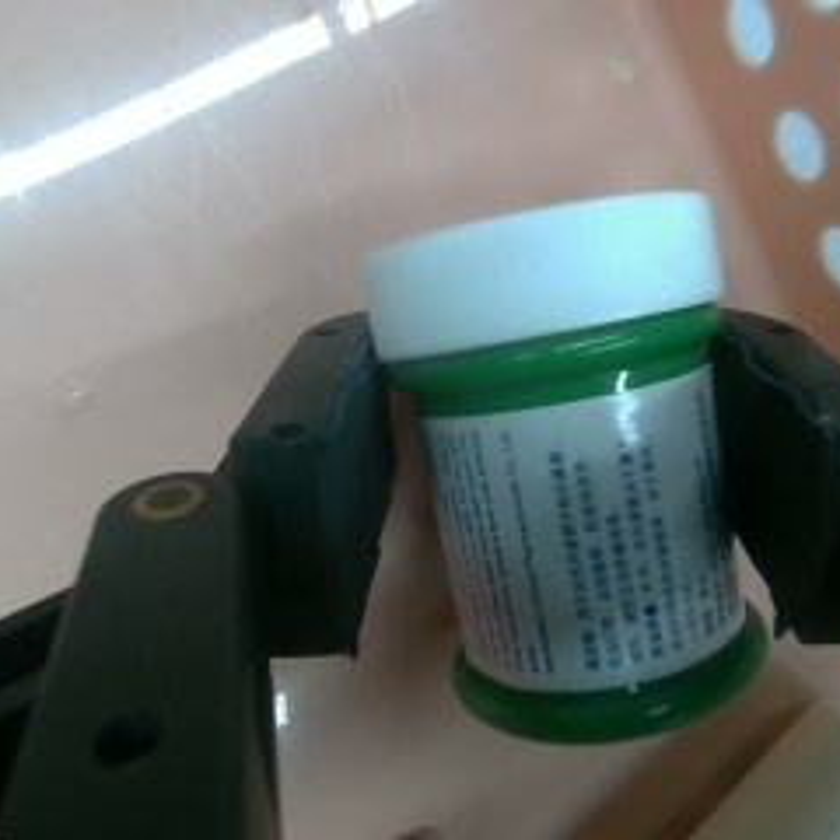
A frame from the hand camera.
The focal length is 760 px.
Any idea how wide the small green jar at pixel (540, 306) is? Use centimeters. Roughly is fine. Around 3 cm.
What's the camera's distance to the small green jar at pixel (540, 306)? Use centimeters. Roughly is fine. Around 8 cm.
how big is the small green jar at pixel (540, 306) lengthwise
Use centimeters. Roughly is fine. Around 6 cm.
